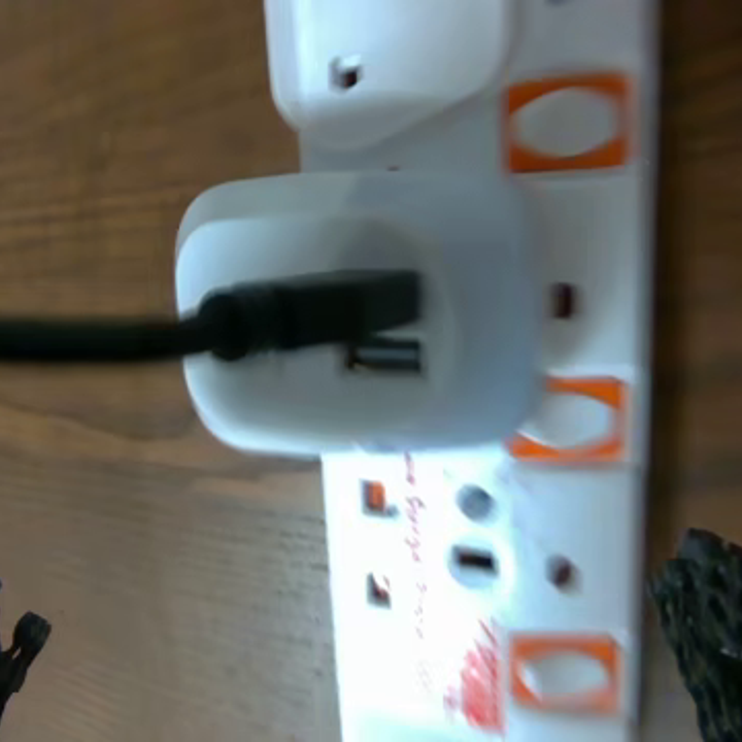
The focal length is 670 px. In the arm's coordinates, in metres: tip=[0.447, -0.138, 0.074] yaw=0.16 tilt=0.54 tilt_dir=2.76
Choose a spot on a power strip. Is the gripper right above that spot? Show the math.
Power strip: at (491, 89)
Where the gripper would land: (419, 497)
Error right in the image ~ 0.014 m
Error up in the image ~ 0.079 m
Image right, in the arm's axes = (cos(yaw), sin(yaw)) = (cos(0.16), sin(0.16)) = (0.987, 0.159)
Image up, in the arm's axes = (-sin(yaw), cos(yaw)) = (-0.159, 0.987)
Move = error right * image right + error up * image up = 0.014 * (0.987, 0.159) + 0.079 * (-0.159, 0.987) = (0.001, 0.080) m
Target = tip + move = (0.447, -0.138) + (0.001, 0.080) = (0.448, -0.058) m
Distance to move = sqrt(0.001**2 + 0.080**2) = 0.080 m
Lined up (within 0.02 m)? 0.080 >= 0.02, so no
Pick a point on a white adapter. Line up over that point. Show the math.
White adapter: at (314, 400)
Where the gripper would land: (419, 497)
Error right in the image ~ -0.008 m
Error up in the image ~ 0.027 m
Image right, in the arm's axes = (cos(yaw), sin(yaw)) = (cos(0.16), sin(0.16)) = (0.987, 0.159)
Image up, in the arm's axes = (-sin(yaw), cos(yaw)) = (-0.159, 0.987)
Move = error right * image right + error up * image up = -0.008 * (0.987, 0.159) + 0.027 * (-0.159, 0.987) = (-0.012, 0.025) m
Target = tip + move = (0.447, -0.138) + (-0.012, 0.025) = (0.435, -0.113) m
Distance to move = sqrt((-0.012)**2 + 0.025**2) = 0.028 m
Lined up before moving (within 0.02 m)? 0.028 >= 0.02, so no
